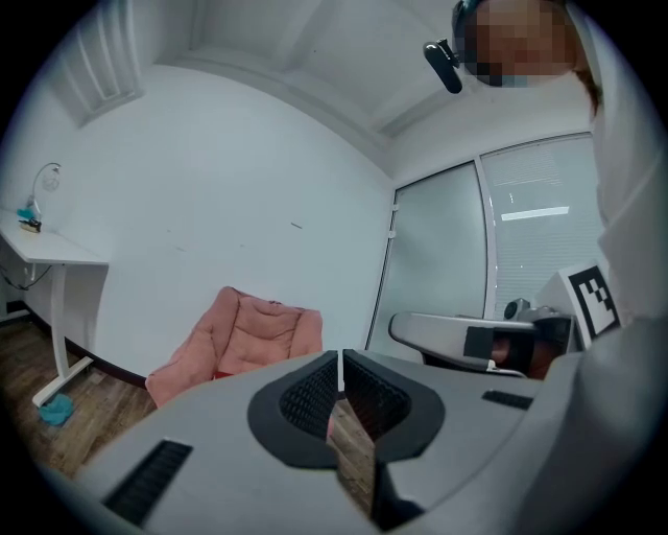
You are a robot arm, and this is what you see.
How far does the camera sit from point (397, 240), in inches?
Estimated at 56.6 in.
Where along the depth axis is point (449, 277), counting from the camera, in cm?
Depth: 97.6 cm.
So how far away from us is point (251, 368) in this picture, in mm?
It's 662 mm away.
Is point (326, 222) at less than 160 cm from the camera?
Yes
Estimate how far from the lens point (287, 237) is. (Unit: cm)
It's roughly 103.9 cm from the lens.
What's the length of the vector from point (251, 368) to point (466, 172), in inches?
Estimated: 80.6 in.
